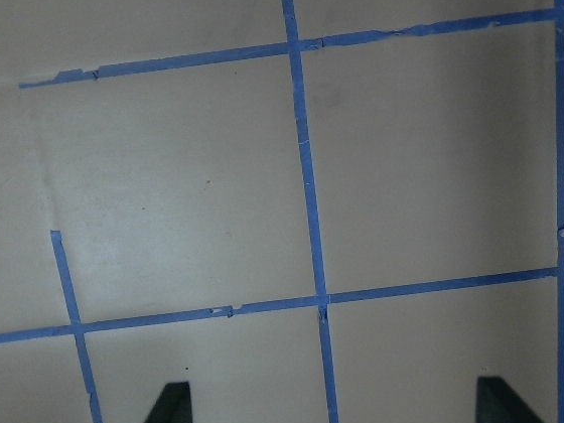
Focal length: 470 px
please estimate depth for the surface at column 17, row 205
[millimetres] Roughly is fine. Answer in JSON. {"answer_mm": 451}
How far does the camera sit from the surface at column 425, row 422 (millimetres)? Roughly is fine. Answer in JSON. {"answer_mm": 484}
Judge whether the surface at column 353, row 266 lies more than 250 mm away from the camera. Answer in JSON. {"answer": true}
